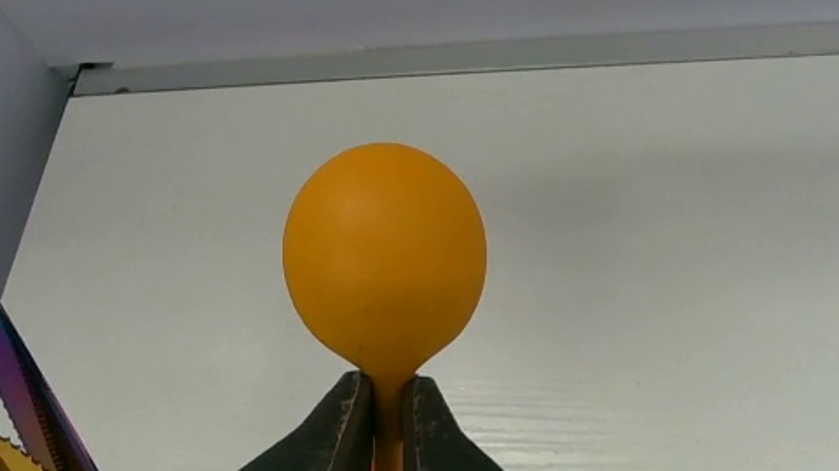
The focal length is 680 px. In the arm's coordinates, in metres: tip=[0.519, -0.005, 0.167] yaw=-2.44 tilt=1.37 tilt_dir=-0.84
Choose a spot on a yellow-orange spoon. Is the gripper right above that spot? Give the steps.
Yellow-orange spoon: at (384, 250)
Spot straight below the gripper: (390, 389)
Error right in the image ≈ 0.004 m
Error up in the image ≈ 0.016 m
Image right, in the arm's axes = (cos(yaw), sin(yaw)) = (cos(-2.44), sin(-2.44)) = (-0.764, -0.645)
Image up, in the arm's axes = (-sin(yaw), cos(yaw)) = (0.645, -0.764)
Move = error right × image right + error up × image up = 0.004 × (-0.764, -0.645) + 0.016 × (0.645, -0.764) = (0.007, -0.015) m
Goal = tip + move = (0.519, -0.005) + (0.007, -0.015) = (0.526, -0.020) m
Length of the move = √(0.007² + (-0.015)²) = 0.017 m
Lined up (within 0.02 m)? 0.017 < 0.02, so yes
